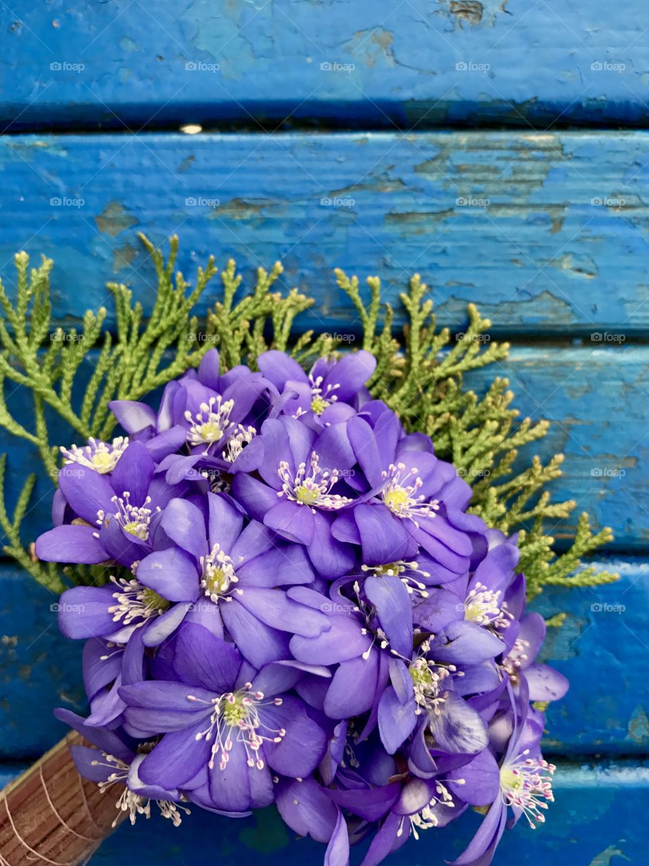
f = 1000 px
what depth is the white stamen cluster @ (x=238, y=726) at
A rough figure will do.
About 0.13 m

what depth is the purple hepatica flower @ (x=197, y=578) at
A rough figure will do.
About 0.13 m

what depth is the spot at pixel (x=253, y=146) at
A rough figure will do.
About 0.18 m

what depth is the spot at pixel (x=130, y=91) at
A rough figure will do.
About 0.18 m

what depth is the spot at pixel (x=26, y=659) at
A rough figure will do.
About 0.19 m

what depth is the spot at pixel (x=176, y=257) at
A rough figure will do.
About 0.18 m

